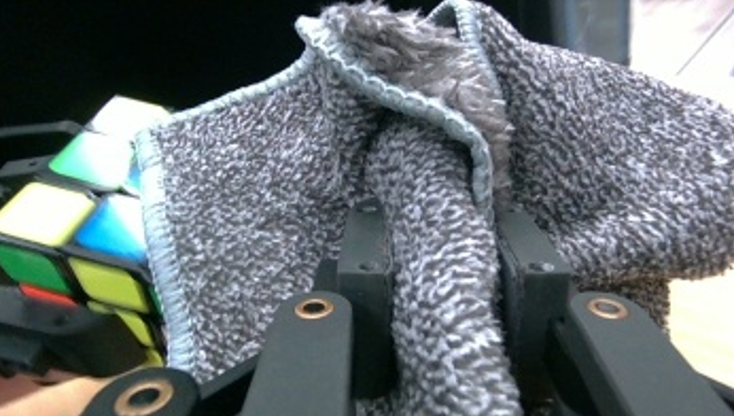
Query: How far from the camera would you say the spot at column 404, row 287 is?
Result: 0.077 m
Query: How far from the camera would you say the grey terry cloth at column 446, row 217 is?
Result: 0.080 m
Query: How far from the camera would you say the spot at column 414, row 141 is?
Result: 0.088 m
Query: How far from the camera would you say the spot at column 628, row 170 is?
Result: 0.090 m
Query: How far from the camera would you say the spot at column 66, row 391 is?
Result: 0.332 m
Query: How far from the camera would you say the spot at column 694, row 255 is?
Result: 0.088 m
